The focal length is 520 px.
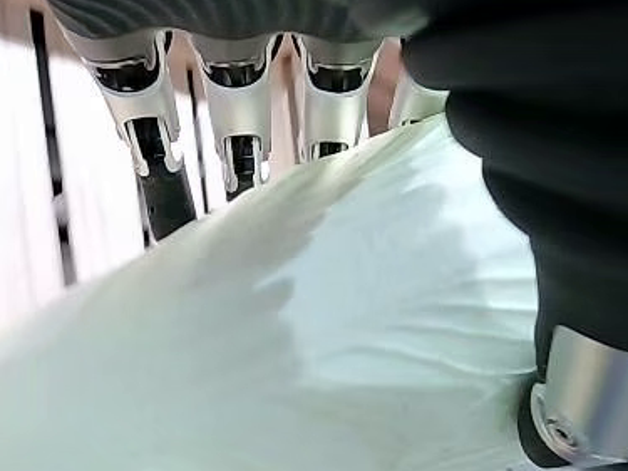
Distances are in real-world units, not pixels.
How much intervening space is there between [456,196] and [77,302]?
0.106m

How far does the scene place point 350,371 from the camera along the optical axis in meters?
0.109

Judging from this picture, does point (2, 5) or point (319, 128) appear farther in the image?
point (2, 5)

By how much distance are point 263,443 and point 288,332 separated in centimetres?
2.9

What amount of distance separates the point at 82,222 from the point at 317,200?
36.3cm

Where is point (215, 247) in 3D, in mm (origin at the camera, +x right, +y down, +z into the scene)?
(-24, 3, 125)

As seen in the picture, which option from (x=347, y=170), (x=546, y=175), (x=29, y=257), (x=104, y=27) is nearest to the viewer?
(x=546, y=175)

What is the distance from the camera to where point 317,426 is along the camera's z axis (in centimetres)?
11.4

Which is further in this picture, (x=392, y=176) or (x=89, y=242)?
(x=89, y=242)

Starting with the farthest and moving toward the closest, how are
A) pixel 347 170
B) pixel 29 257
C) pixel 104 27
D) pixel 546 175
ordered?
pixel 29 257, pixel 347 170, pixel 104 27, pixel 546 175

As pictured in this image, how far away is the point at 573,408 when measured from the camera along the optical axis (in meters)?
0.085

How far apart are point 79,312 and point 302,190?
0.073m

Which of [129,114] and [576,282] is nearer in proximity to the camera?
[576,282]

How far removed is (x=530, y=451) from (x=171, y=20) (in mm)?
100

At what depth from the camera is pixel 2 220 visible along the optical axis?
1.254 ft

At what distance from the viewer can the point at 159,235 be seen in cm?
16.3

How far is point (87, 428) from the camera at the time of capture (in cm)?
13.3

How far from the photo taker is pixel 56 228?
41.3 cm

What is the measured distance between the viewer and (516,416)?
0.339ft

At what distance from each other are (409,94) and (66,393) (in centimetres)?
11.7

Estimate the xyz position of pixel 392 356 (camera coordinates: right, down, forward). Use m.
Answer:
(0.016, 0.025, 0.106)

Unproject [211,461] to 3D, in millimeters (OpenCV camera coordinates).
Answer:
(-25, 56, 123)

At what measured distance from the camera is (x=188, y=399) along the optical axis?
0.402ft
